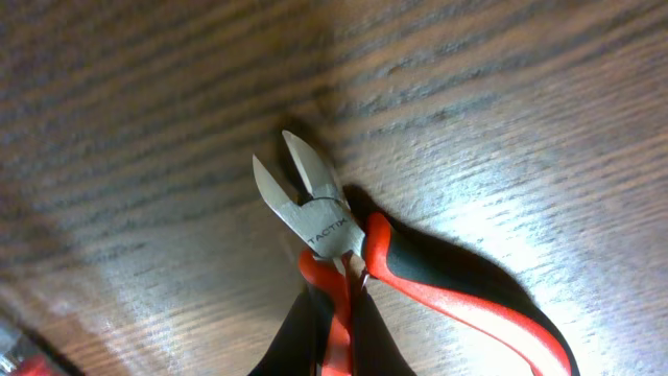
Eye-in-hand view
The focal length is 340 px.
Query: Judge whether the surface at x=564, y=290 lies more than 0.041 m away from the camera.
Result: yes
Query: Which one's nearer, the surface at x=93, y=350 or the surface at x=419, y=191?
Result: the surface at x=419, y=191
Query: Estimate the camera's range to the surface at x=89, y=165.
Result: 0.08 m
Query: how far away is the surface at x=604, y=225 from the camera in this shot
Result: 0.09 m
